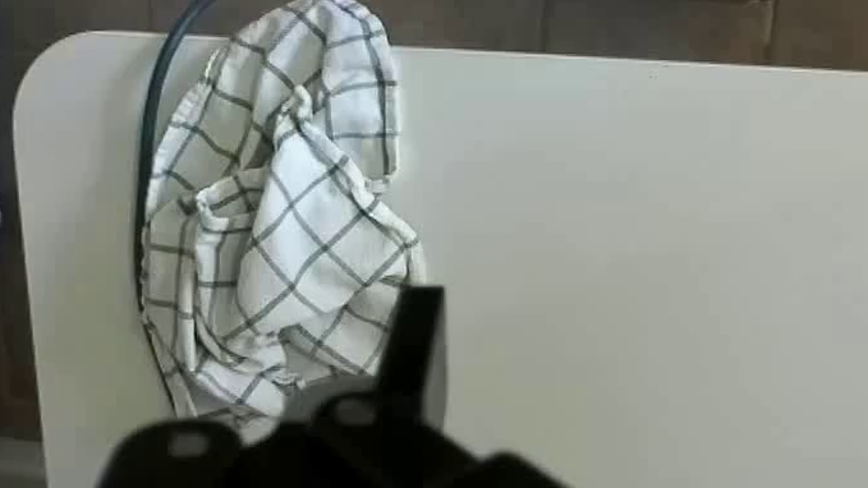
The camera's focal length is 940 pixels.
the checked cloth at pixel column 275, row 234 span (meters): 0.265
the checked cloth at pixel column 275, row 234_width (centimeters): 17.0
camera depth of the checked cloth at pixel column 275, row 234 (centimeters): 60.3
